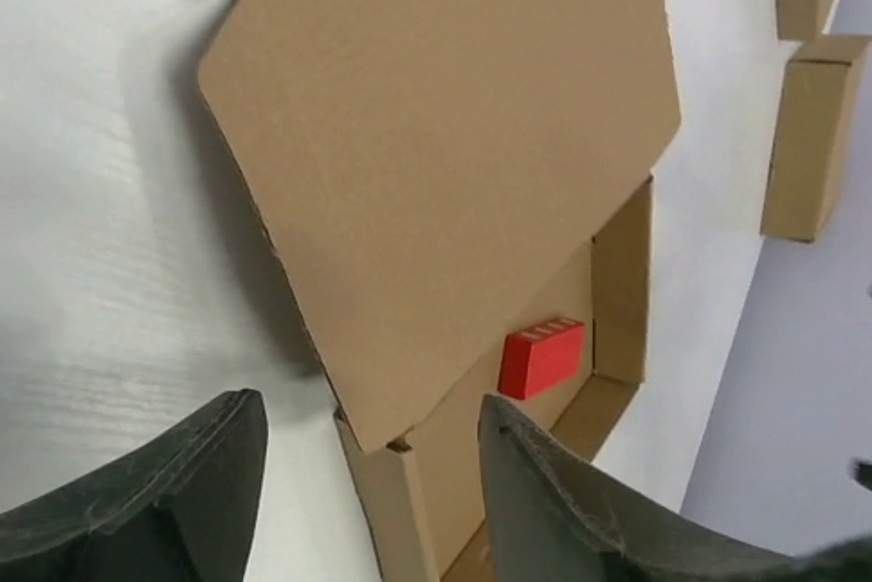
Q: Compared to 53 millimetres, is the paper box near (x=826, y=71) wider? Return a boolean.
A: True
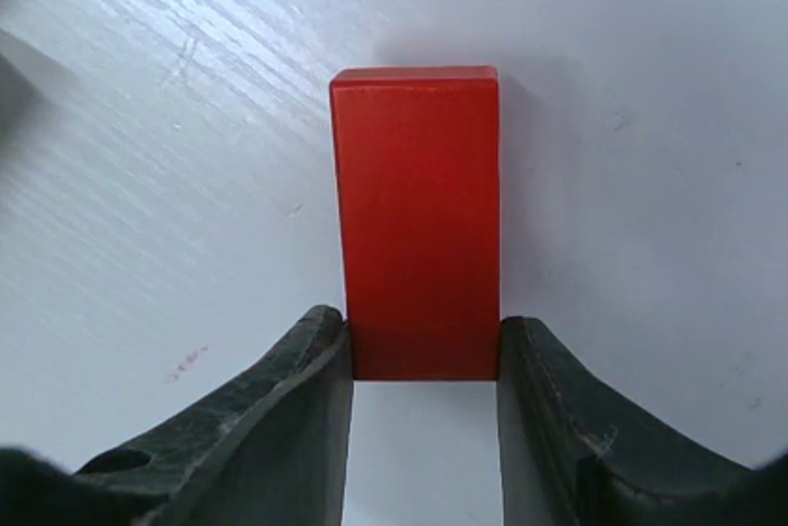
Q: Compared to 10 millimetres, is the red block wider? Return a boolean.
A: True
